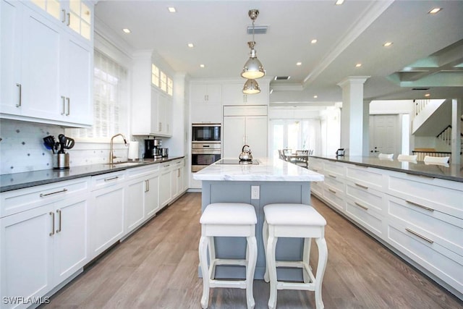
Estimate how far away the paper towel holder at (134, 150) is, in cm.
348.4
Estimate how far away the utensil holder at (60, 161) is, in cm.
219.1
